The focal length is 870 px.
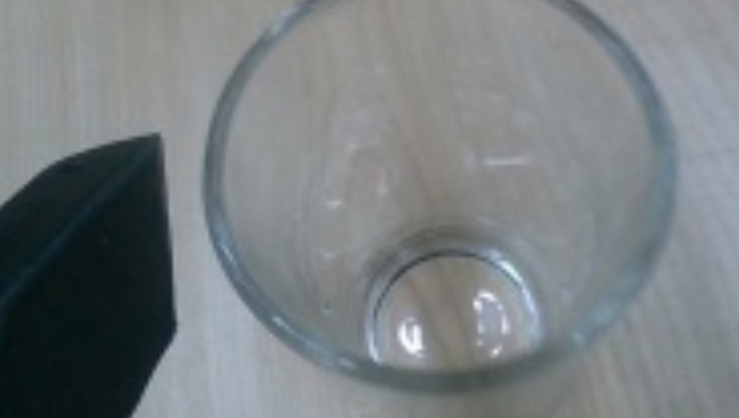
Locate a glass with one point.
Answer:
[439,186]

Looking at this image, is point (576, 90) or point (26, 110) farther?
point (26, 110)

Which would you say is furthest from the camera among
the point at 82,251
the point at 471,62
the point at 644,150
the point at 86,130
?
the point at 86,130

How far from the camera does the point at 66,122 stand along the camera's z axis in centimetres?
25.2

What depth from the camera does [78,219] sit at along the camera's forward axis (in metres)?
0.079

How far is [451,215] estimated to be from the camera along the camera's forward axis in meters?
0.206

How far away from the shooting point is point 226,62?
0.253m

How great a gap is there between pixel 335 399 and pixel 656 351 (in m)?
0.079

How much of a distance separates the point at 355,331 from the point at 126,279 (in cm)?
12.9

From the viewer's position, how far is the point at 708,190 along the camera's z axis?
0.732 ft

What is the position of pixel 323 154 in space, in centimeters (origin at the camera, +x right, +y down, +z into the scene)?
(-0.8, -1.0, 15.9)

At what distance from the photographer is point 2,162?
0.249m

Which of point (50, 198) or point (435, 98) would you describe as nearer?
point (50, 198)

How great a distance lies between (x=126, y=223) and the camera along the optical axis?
0.088 metres

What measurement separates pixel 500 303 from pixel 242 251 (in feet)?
0.409

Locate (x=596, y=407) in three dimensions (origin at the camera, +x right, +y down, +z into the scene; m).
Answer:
(0.054, 0.047, 0.207)

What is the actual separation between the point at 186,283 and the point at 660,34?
0.147 m

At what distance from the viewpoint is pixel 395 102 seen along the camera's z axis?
157 mm
